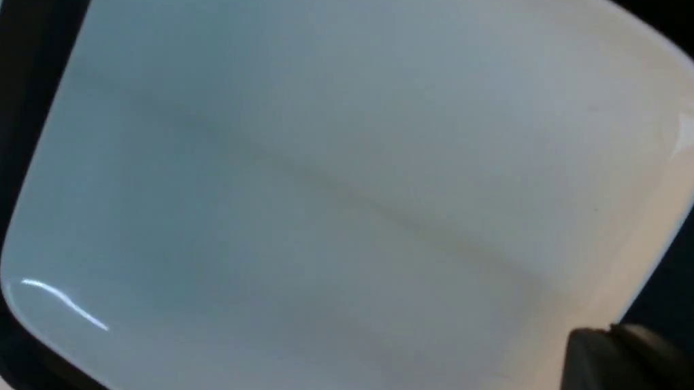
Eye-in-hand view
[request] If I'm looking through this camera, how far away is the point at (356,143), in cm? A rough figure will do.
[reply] 25 cm
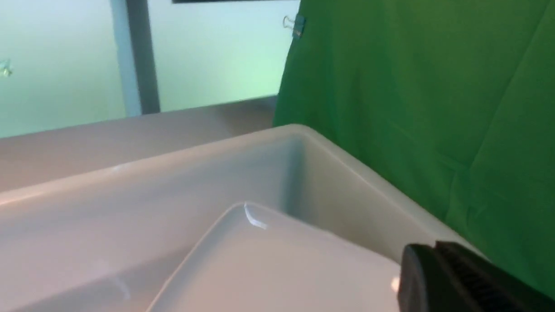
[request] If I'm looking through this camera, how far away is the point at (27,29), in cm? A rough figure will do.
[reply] 124 cm
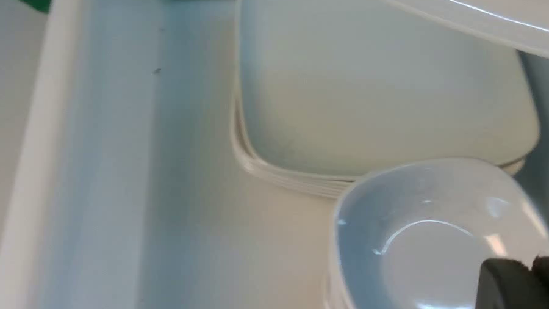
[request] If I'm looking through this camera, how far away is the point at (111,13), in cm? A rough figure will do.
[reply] 45 cm
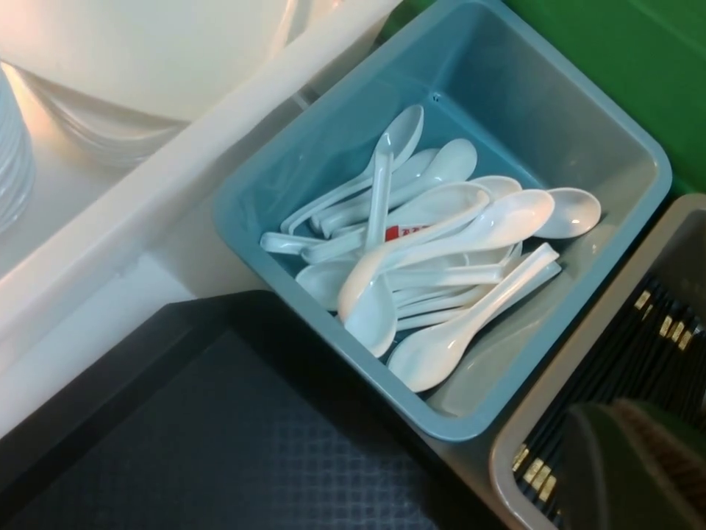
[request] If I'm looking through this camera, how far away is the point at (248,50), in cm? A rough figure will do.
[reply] 50 cm
